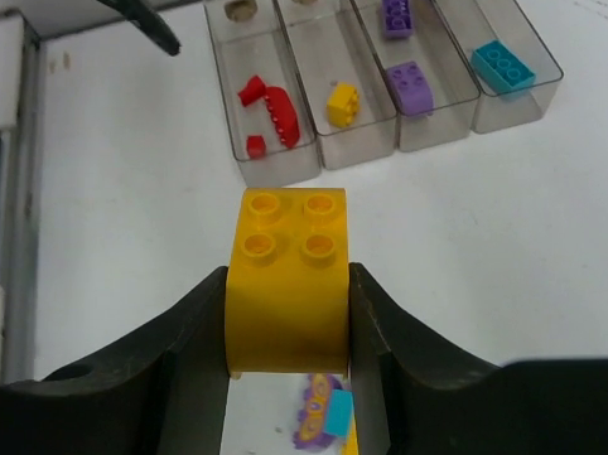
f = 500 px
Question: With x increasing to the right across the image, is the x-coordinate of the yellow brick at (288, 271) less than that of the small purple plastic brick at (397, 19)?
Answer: yes

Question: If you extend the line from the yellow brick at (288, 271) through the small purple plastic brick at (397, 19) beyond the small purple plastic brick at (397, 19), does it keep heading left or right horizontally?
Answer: right

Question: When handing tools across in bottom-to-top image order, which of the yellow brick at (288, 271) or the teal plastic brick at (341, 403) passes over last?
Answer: the yellow brick

